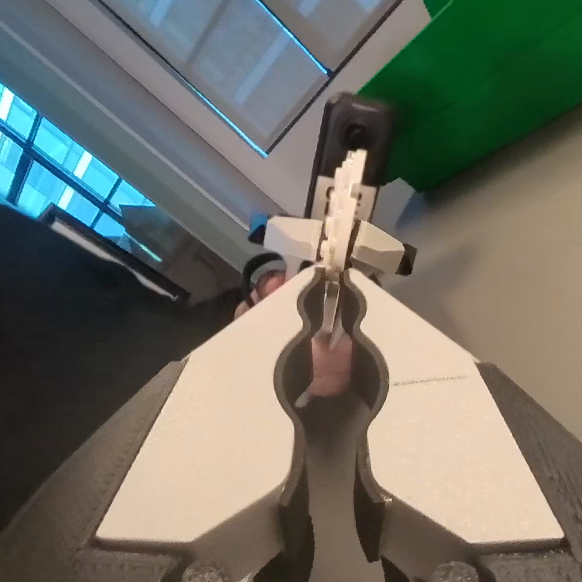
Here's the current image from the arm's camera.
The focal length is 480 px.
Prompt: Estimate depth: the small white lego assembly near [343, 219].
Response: 14.9 centimetres or so.

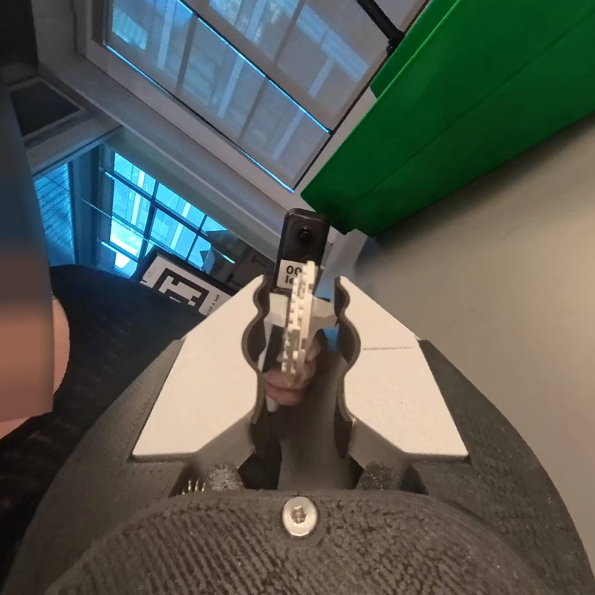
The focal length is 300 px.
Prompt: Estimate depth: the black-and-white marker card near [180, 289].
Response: 95.5 centimetres or so.

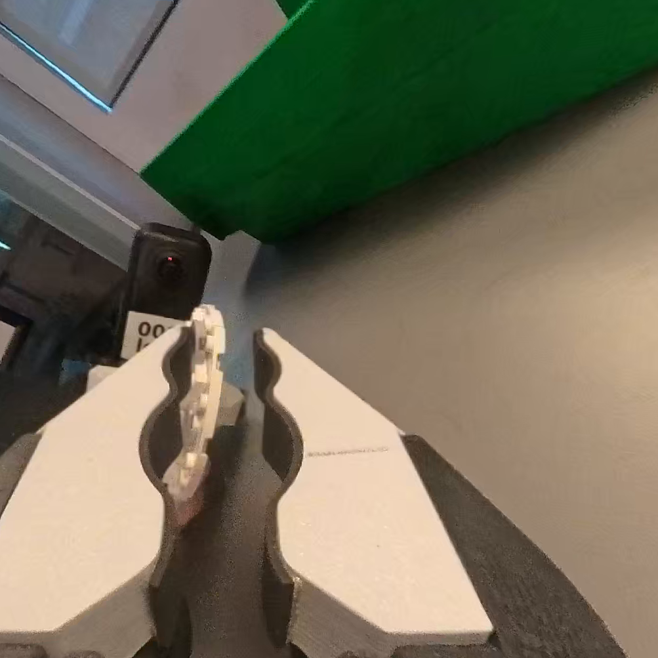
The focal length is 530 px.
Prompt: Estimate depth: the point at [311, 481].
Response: 8.4 centimetres or so.

